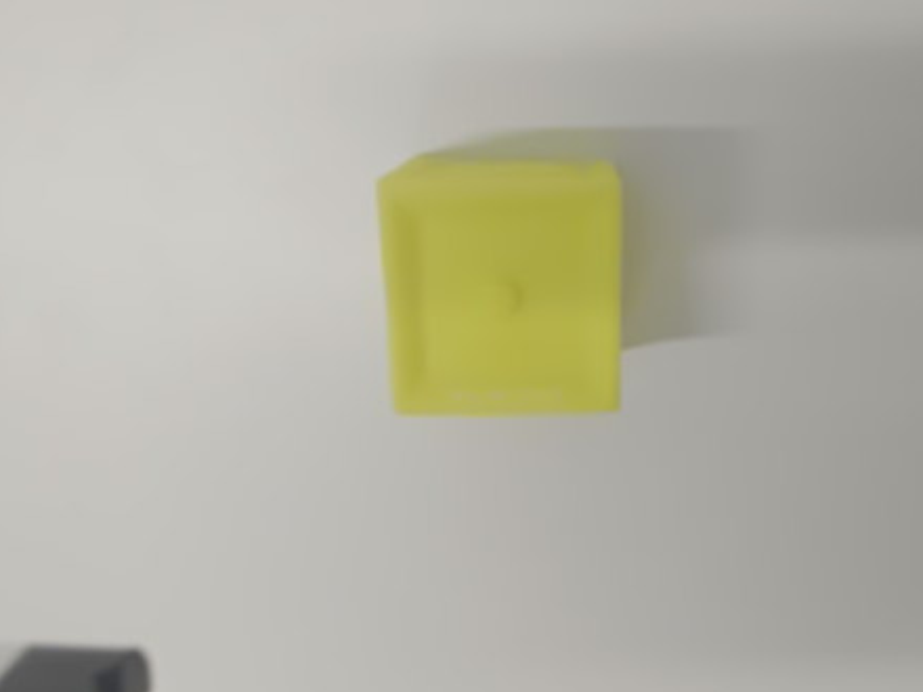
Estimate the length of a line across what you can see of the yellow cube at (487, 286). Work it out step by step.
Actual size ≈ 5.2 cm
Edges: (387, 286), (619, 286)
Apparent size = 619 − 387 = 232 px
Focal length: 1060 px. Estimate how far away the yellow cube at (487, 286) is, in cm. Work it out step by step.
Depth = focal length × actual size / apparent size = 1060 × 5.2 / 232 = 23.8 cm
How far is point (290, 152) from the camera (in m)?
0.282
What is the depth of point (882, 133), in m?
0.281
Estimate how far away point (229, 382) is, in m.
0.300
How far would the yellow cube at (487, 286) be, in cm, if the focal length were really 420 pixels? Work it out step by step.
Depth = focal length × actual size / apparent size = 420 × 5.2 / 232 = 9.4 cm
